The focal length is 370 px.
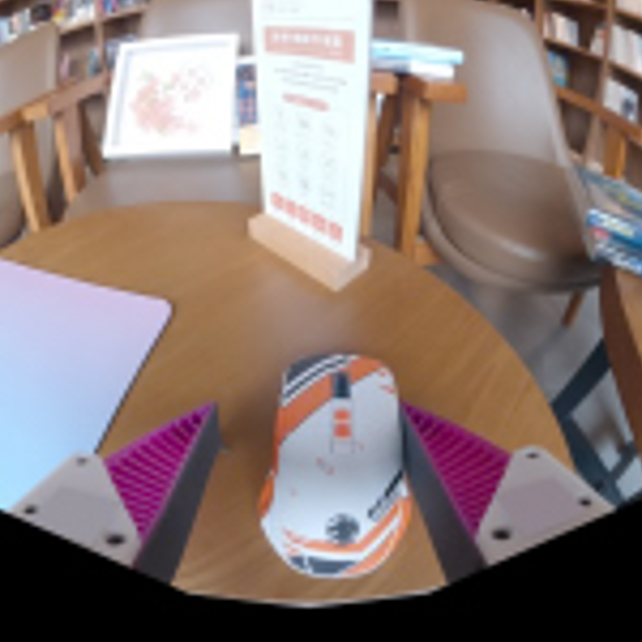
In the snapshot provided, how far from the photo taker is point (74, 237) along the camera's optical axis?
31.7cm

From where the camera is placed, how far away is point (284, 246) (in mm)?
298

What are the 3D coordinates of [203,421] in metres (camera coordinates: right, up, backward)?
(-0.046, -0.041, -0.139)

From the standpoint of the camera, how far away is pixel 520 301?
106.2 centimetres

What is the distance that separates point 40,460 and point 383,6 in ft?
6.76

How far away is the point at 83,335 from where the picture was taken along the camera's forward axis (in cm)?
23.3

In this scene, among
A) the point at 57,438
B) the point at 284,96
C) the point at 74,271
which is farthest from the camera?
the point at 74,271

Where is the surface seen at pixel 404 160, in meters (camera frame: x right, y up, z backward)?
(0.141, 0.261, -0.568)

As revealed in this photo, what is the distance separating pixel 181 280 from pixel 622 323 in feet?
1.33

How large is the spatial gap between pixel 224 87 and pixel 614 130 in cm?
91.9

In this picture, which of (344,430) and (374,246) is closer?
(344,430)

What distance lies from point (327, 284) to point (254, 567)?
8.01 inches

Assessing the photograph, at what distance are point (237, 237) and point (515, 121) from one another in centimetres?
81.6

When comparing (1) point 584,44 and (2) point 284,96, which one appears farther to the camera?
(1) point 584,44

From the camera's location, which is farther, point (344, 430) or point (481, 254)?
point (481, 254)

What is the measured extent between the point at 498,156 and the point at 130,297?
0.83 m

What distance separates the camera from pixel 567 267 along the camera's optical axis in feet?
1.65

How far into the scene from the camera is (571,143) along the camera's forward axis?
1.97 metres

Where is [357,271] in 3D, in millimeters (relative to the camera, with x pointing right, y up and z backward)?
(29, 38, -290)

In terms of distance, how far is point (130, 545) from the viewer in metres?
0.07

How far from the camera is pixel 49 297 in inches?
10.07

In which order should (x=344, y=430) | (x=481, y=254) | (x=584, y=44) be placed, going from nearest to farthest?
(x=344, y=430) → (x=481, y=254) → (x=584, y=44)

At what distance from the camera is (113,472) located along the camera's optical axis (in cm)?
9.5
